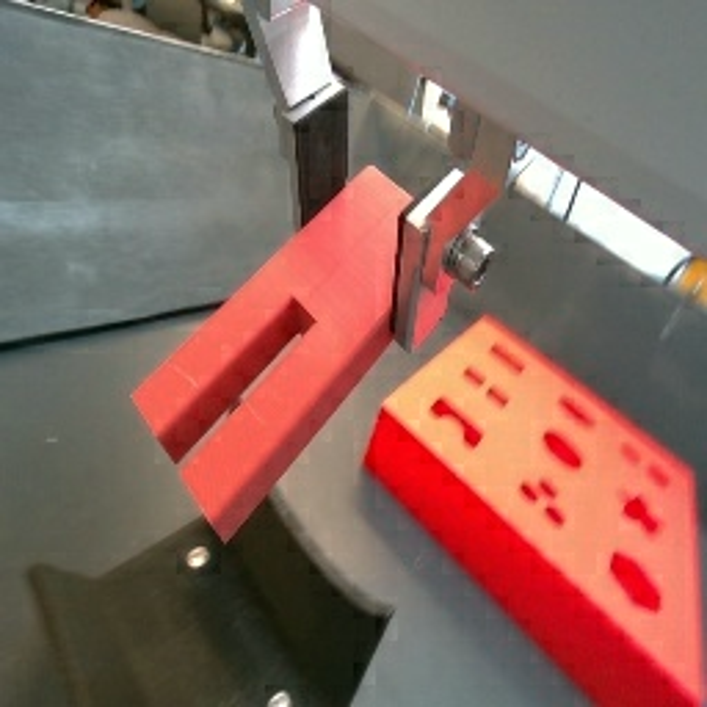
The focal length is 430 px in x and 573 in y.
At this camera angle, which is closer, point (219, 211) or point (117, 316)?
point (117, 316)

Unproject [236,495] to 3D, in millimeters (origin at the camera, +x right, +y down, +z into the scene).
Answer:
(-27, 27, 107)

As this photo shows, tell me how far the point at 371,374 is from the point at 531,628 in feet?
0.72

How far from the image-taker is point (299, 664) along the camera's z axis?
0.747 ft

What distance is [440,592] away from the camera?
0.30m

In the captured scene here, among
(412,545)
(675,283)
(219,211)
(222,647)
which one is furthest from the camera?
(675,283)

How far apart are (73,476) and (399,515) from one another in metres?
0.22

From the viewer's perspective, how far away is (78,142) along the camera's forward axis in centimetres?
35.9

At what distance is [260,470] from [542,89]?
8.7 centimetres

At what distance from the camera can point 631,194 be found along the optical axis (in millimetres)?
58

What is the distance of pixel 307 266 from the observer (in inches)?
5.28

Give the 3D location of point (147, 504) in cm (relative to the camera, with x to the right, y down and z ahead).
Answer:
(-12.4, 7.1, 26.8)

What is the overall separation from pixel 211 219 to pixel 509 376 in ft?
1.05

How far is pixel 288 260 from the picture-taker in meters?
0.14

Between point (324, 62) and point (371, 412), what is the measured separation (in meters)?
0.29

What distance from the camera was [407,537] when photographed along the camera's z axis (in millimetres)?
318

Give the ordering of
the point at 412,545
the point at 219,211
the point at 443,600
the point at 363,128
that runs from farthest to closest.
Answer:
the point at 363,128 > the point at 219,211 > the point at 412,545 > the point at 443,600

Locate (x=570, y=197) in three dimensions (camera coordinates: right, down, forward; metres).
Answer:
(0.290, -0.151, 0.552)

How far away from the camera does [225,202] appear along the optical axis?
0.45 m

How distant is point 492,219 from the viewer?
575mm

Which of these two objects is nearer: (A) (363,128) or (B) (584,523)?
(B) (584,523)

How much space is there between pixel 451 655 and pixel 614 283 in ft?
1.28

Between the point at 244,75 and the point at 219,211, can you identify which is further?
the point at 244,75
